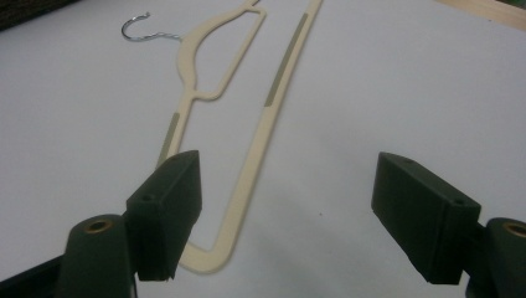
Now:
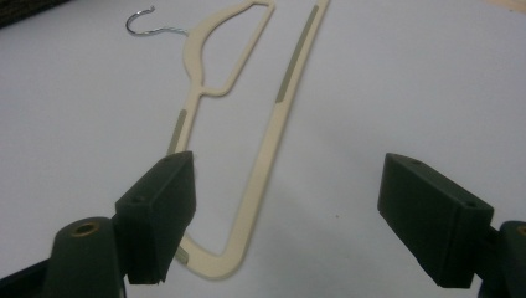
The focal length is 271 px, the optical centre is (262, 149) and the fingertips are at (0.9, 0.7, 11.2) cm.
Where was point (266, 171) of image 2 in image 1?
[255, 171]
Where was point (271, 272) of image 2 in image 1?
[258, 267]
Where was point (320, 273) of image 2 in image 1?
[306, 268]
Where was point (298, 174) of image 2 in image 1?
[287, 174]
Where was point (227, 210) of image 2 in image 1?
[217, 208]
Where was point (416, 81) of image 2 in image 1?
[406, 85]
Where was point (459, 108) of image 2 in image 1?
[448, 111]
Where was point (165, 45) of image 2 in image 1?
[160, 50]
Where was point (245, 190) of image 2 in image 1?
[234, 190]
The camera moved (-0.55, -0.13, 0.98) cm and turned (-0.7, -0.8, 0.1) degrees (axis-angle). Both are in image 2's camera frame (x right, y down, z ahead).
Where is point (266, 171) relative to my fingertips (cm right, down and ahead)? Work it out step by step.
In image 1: (255, 171)
Lens distortion: small
Without the rotation = (255, 171) rotated by (0.7, 0.8, -0.1) degrees = (259, 168)
Shift in x = 259 - 266 = -7 px, too small to triangulate
Depth by eye ~ 19.2 cm
Right of the camera = (x - centre x) * depth / focal length = (266 - 262) * 19.2 / 271 = 0.3 cm
Down from the camera = (y - centre y) * depth / focal length = (171 - 149) * 19.2 / 271 = 1.6 cm
From the fingertips = (right, down, depth) - fingertips = (0.3, 1.6, 19.2) - (0.9, 0.7, 11.2) = (-0.6, 0.9, 8.0) cm
If I closed now, would that point be between the fingertips? no
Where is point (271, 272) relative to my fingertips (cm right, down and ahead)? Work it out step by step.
In image 1: (258, 267)
Lens distortion: small
Without the rotation = (258, 267) rotated by (0.7, 0.8, -0.1) degrees = (262, 263)
Shift in x = 262 - 271 = -9 px, too small to triangulate
Depth by eye ~ 15.6 cm
Right of the camera = (x - centre x) * depth / focal length = (271 - 262) * 15.6 / 271 = 0.5 cm
Down from the camera = (y - centre y) * depth / focal length = (272 - 149) * 15.6 / 271 = 7.1 cm
From the fingertips = (right, down, depth) - fingertips = (0.5, 7.1, 15.6) - (0.9, 0.7, 11.2) = (-0.4, 6.4, 4.4) cm
If I closed now, would that point be between the fingertips? no
